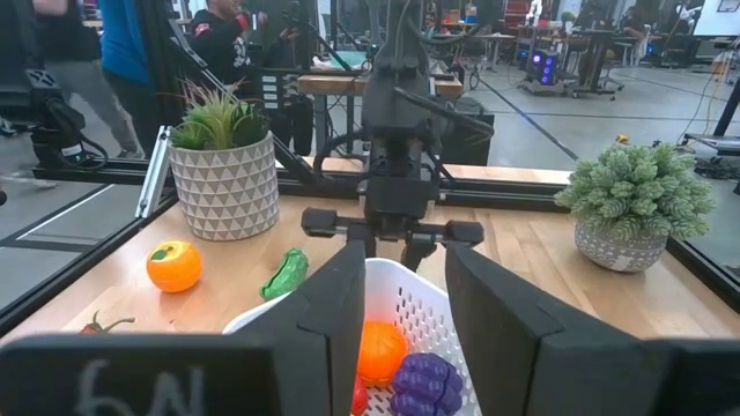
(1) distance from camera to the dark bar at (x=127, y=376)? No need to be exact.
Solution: 0.03m
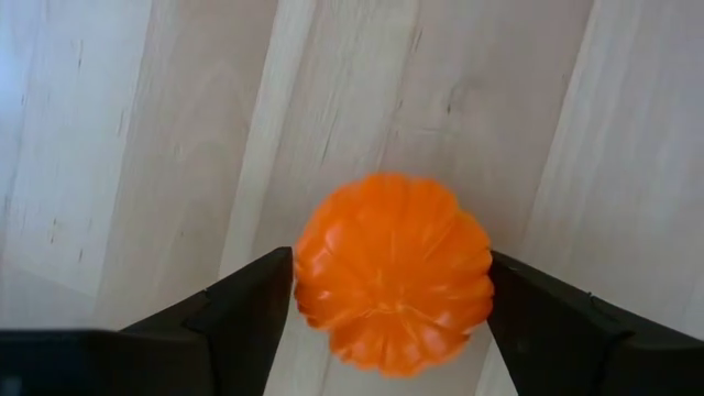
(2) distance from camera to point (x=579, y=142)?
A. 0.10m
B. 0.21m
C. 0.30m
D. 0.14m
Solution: A.
